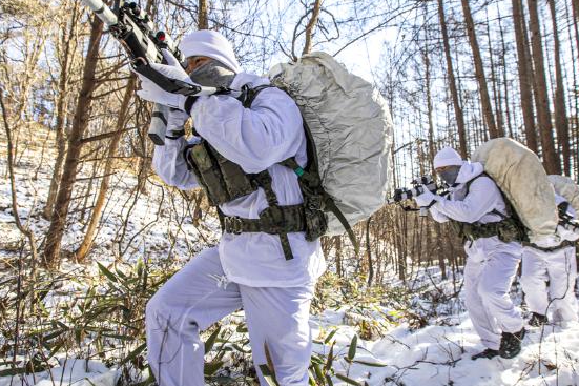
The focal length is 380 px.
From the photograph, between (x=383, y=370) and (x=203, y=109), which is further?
(x=383, y=370)

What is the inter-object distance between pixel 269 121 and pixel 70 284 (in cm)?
446

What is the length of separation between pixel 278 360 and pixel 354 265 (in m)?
9.03

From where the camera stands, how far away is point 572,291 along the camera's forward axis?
555cm

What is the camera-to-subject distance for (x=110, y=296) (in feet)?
10.9

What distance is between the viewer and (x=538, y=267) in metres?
5.51

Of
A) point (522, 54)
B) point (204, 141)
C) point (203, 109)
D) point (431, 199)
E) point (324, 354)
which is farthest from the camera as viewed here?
point (522, 54)

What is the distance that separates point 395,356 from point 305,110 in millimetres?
2928

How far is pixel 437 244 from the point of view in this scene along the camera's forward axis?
12292mm

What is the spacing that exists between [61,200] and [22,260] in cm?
246

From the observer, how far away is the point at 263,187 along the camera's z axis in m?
1.97

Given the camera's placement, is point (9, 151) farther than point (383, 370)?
No

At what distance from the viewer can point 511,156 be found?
4.38 meters

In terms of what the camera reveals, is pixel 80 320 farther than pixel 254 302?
Yes

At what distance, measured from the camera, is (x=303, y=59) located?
7.30 feet

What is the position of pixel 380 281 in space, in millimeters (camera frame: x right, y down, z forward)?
(2129, 2054, 8970)

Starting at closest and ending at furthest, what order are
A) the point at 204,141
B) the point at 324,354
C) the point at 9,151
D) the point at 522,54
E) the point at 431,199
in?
the point at 204,141 < the point at 9,151 < the point at 324,354 < the point at 431,199 < the point at 522,54

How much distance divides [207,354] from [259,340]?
4.36 feet

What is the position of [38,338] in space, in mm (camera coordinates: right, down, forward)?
(-1571, 904, 2373)

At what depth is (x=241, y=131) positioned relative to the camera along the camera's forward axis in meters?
1.70

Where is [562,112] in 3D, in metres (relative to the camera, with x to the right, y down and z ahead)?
(7.39, -2.20, 10.36)

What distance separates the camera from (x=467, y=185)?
4509 millimetres

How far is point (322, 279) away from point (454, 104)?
6.02m
